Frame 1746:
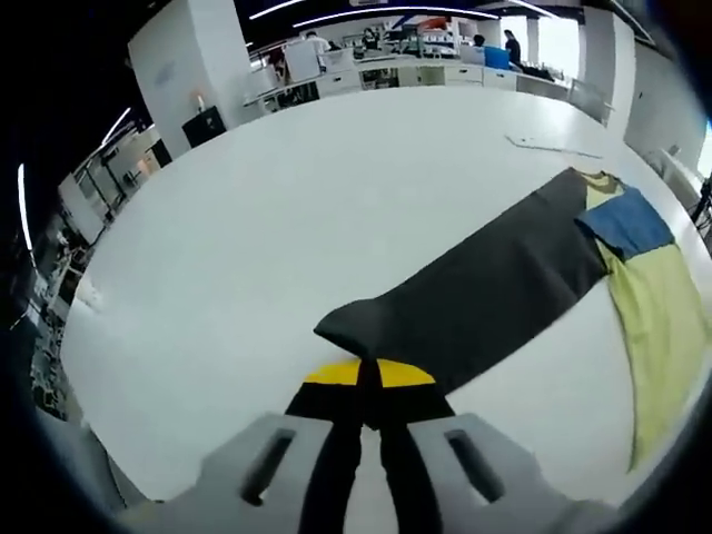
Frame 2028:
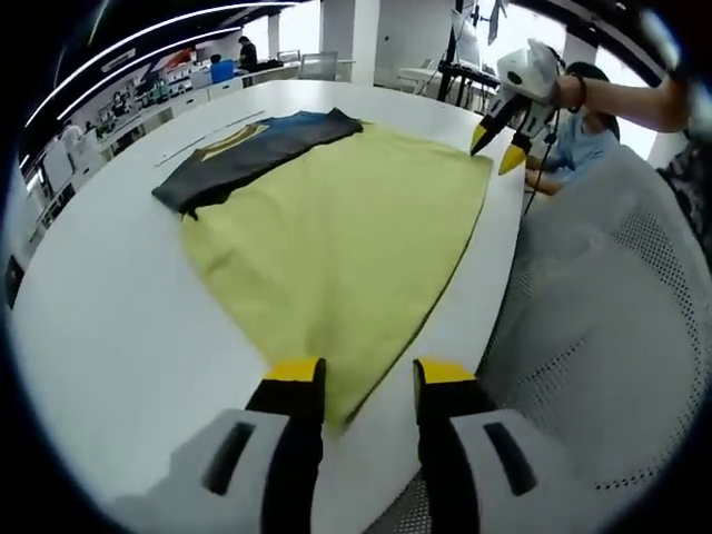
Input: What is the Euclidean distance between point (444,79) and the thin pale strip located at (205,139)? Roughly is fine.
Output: ~91 cm
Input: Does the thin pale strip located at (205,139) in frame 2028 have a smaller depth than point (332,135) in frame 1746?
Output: Yep
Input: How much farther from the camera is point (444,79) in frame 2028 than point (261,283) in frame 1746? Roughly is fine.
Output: 48 cm
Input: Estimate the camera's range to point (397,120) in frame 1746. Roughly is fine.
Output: ~46 cm
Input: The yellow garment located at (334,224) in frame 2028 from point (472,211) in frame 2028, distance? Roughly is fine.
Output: ~14 cm
